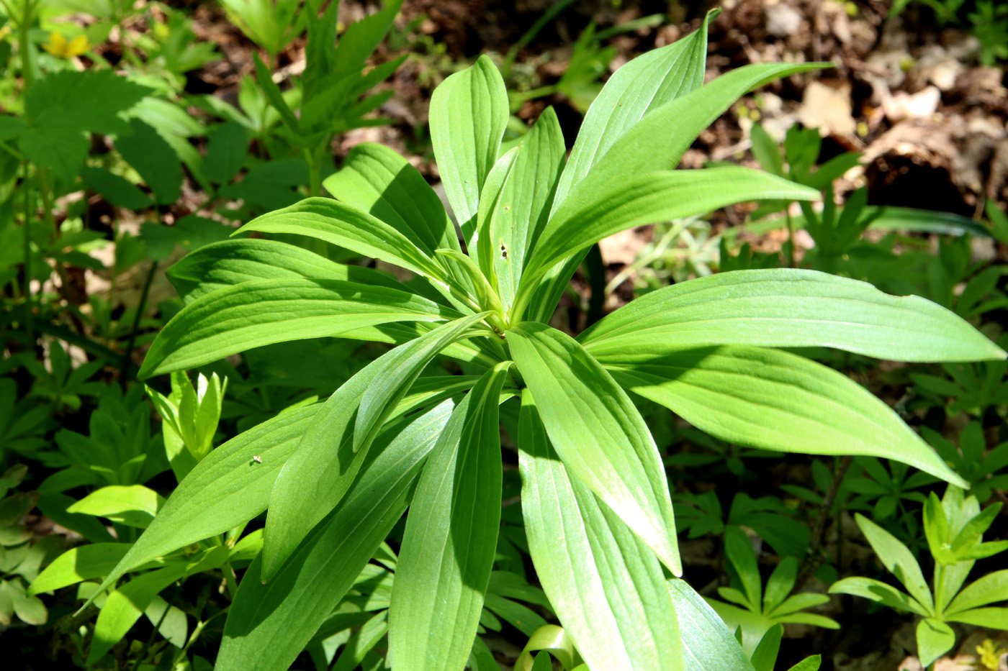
Operator: Which is nearer to us in this shot, the broad green leaf seen at (771, 401) or the serrated leaf seen at (151, 160)?
Robot: The broad green leaf
Operator: Calculate the distance from the serrated leaf seen at (151, 160) to the broad green leaf seen at (771, 401). [cm]
Robot: ~33.6 cm
Operator: Find the distance between the spot at (576, 389) and the camera. [cm]
Robot: ~28.5 cm
Operator: Out of the spot at (49, 149) and the spot at (844, 217), which one is the farther away?
Robot: The spot at (844, 217)
Operator: How far does the spot at (522, 217) sit from the spot at (576, 389)? [cm]
Robot: ~10.1 cm
Operator: how far away is the spot at (522, 217) from the camera in this shot
[cm]
Robot: ~36.2 cm
